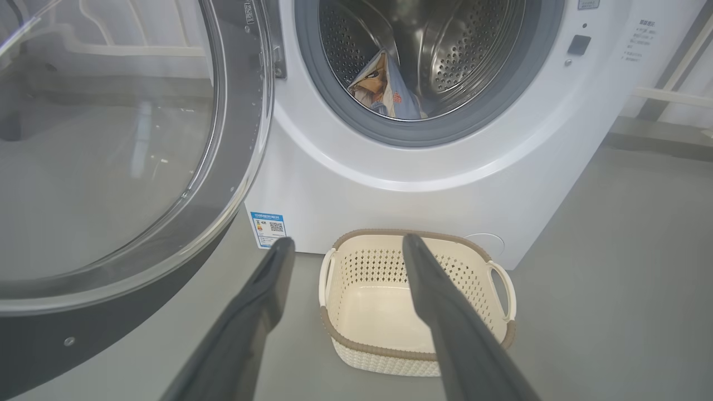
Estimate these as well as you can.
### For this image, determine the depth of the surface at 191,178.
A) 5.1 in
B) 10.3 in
B) 10.3 in

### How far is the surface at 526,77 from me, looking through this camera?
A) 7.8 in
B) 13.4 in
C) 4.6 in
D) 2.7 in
B) 13.4 in

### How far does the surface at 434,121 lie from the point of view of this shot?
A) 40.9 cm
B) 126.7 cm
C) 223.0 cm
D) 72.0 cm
A) 40.9 cm

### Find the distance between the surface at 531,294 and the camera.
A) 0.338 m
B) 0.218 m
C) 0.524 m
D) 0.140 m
C) 0.524 m

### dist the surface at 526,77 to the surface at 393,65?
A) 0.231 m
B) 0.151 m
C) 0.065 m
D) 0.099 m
A) 0.231 m

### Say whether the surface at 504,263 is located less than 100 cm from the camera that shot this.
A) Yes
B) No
A) Yes

